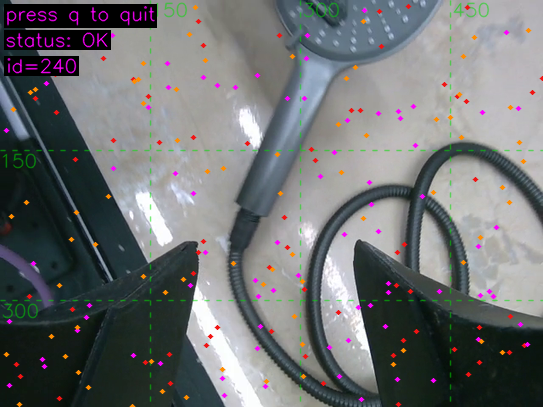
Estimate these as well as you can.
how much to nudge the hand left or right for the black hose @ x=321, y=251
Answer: Right: 4.0 centimeters
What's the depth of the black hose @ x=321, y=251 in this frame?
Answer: About 30.3 centimeters
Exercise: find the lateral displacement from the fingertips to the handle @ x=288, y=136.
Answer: Right: 0.9 centimeters
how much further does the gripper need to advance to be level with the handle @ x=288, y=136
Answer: About 11.7 centimeters
